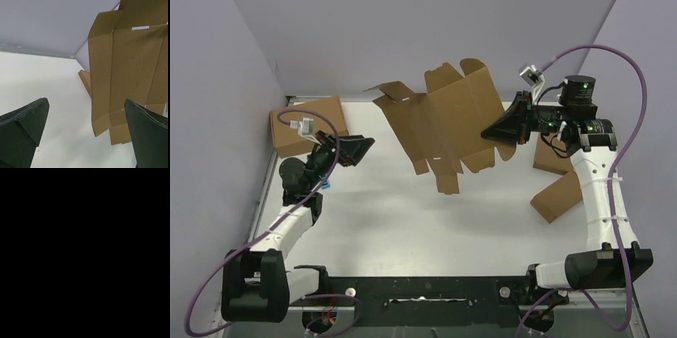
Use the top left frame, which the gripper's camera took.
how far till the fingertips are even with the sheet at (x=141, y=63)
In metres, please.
Around 0.102 m to go.
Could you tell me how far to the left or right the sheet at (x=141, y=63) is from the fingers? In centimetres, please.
Roughly 9.4 cm right.
